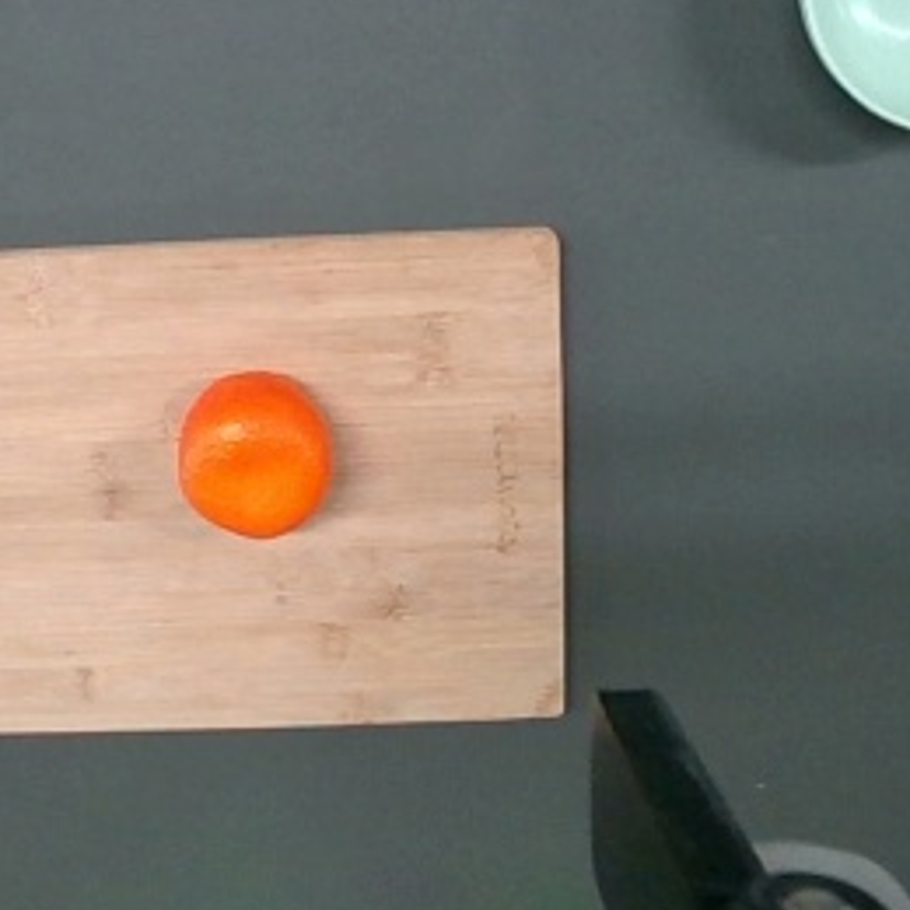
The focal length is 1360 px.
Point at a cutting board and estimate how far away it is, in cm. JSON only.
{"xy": [54, 586], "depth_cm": 65.2}
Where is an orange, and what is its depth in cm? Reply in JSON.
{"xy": [257, 432], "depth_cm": 57.3}
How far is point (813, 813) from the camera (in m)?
0.67
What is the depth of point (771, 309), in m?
0.63
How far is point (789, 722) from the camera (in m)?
0.66
